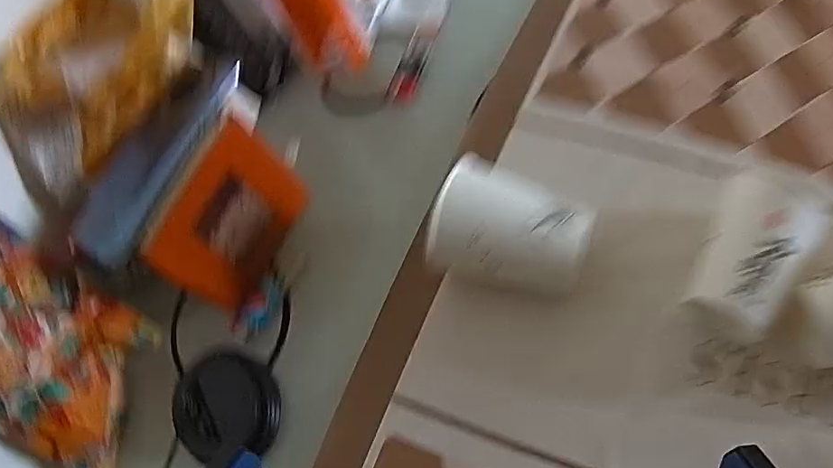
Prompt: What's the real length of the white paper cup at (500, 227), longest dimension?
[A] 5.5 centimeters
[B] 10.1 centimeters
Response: B

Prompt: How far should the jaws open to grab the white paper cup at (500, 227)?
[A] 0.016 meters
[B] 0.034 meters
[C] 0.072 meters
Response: C

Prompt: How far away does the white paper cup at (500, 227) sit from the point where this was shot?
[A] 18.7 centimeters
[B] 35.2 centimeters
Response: B

